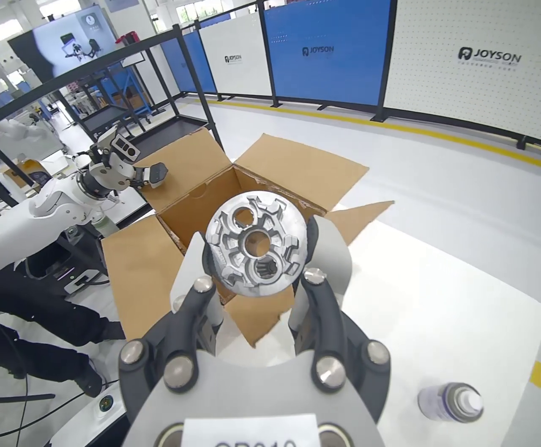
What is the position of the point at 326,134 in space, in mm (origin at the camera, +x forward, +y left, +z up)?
(2136, -632, 913)

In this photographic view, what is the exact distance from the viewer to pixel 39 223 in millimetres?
371

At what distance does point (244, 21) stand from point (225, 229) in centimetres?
336.1

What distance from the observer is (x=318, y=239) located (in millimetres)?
94

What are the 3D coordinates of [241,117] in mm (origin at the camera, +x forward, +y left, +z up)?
(2936, 375, 1514)

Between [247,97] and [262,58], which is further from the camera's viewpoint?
[247,97]

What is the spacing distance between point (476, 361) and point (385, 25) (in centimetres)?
235.6

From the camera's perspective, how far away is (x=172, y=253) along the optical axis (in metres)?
0.359

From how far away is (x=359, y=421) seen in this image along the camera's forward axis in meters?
0.049

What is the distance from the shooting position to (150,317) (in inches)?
10.67

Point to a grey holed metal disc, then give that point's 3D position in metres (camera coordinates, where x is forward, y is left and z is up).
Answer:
(250, 236), at (0.110, 0.009, -0.009)

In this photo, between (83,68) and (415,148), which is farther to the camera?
(415,148)

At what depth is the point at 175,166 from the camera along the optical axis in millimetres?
493

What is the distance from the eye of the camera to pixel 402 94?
6.029 ft

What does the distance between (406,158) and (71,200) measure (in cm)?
203.0

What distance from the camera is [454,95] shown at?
155.4 cm

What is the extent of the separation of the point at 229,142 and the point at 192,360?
2.630 m

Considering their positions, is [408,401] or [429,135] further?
[429,135]
